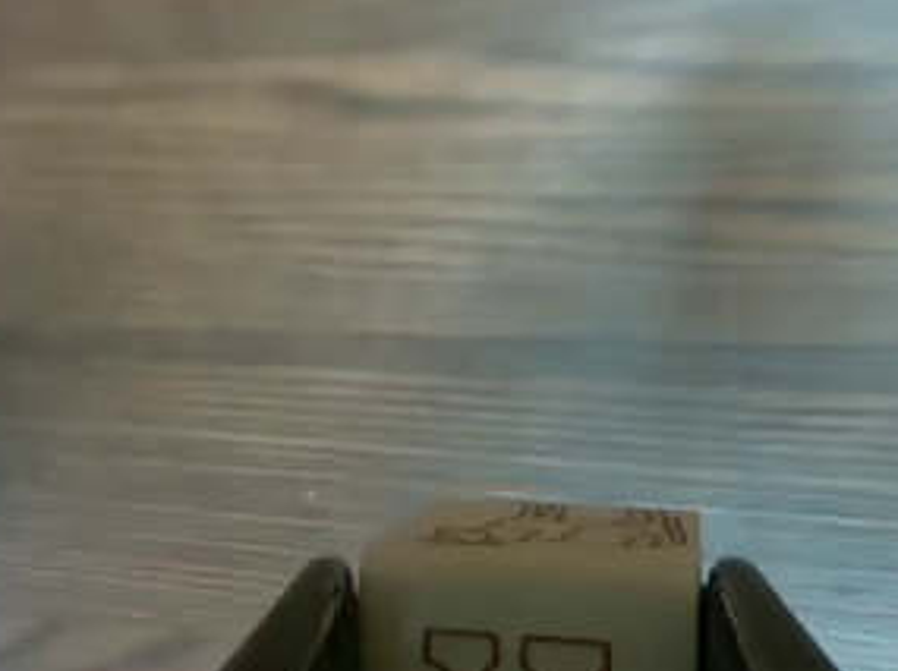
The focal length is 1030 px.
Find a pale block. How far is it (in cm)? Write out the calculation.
Position in the image: (524, 596)
Edge pixels: (363, 659), (694, 659)
Span in the image = 694 − 363 = 331 px
Physical span ≈ 2.8 cm
Distance = focal length × physical span / span in the image = 1030 × 2.8 / 331 = 8.7 cm
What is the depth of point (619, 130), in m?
0.245
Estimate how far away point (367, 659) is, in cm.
8.7
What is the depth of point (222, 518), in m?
0.288
